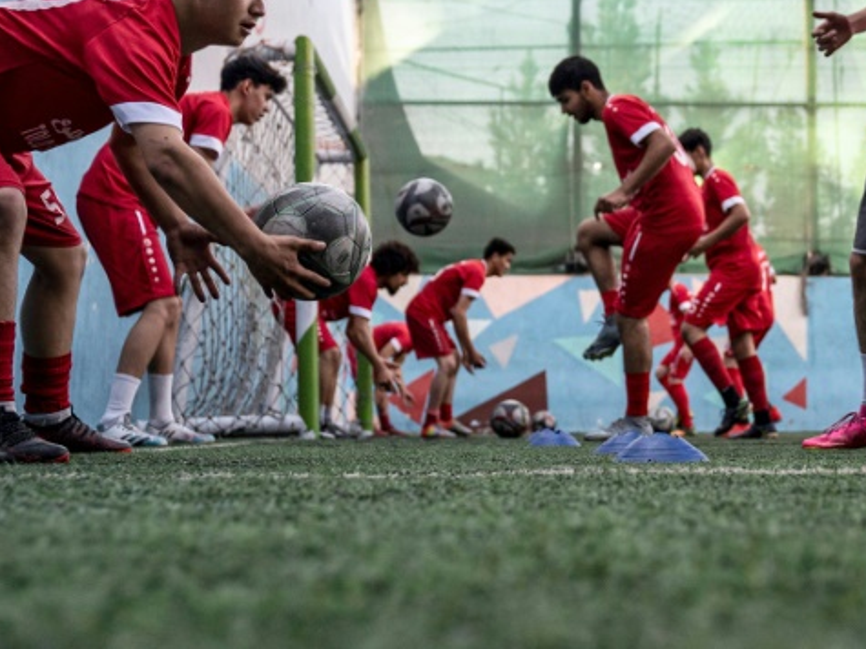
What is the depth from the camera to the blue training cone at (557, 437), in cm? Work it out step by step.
Edges: (528, 442), (580, 442)
True size parallel to the image plane ≈ 18.2 cm
Size in the image = 580 - 528 = 52 px
Focal length ≈ 1270 px
Distance from the camera = focal length * true size / size in the image = 1270 * 18.2 / 52 = 444.5 cm
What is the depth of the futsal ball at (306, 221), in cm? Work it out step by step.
Edges: (285, 189), (356, 279)
True size parallel to the image plane ≈ 24.5 cm
Size in the image = sqrt((356 - 285)^2 + (279 - 189)^2) = 115 px
Distance from the camera = focal length * true size / size in the image = 1270 * 24.5 / 115 = 270.6 cm
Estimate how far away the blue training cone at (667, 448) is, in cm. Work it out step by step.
Edges: (616, 457), (707, 457)
True size parallel to the image plane ≈ 19.6 cm
Size in the image = 707 - 616 = 91 px
Distance from the camera = focal length * true size / size in the image = 1270 * 19.6 / 91 = 273.5 cm
